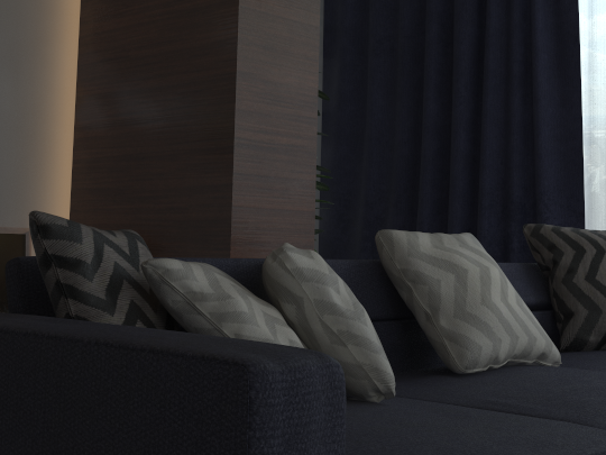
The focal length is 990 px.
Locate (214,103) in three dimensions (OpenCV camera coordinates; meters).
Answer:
(-0.34, -0.47, 3.77)

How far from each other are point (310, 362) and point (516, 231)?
356cm

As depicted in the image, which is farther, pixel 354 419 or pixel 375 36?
pixel 375 36

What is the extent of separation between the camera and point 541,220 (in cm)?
460

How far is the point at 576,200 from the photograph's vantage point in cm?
452

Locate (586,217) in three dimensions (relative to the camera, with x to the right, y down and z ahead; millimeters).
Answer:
(1309, -47, 4549)

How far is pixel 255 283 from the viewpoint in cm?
243

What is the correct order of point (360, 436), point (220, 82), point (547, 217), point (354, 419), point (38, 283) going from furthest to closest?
point (547, 217) > point (220, 82) > point (38, 283) > point (354, 419) > point (360, 436)

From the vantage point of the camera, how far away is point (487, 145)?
15.7 feet

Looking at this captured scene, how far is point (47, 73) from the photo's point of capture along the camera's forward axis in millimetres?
4441

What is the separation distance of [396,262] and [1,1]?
245 centimetres

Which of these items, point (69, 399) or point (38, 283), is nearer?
point (69, 399)

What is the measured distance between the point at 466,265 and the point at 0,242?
232 centimetres

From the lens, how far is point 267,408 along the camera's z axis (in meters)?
1.23

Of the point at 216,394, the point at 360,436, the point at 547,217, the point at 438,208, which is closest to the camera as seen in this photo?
the point at 216,394

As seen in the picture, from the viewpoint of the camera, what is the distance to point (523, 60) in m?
4.73

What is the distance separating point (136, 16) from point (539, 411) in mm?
2660

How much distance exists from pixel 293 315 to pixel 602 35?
3.00 metres

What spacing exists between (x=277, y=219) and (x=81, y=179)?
1.01 m

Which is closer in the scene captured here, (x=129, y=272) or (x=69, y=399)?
(x=69, y=399)

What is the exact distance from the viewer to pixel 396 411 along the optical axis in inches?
78.2

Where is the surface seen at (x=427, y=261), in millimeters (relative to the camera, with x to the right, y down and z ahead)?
(339, 91, 2711)

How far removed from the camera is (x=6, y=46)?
429 centimetres
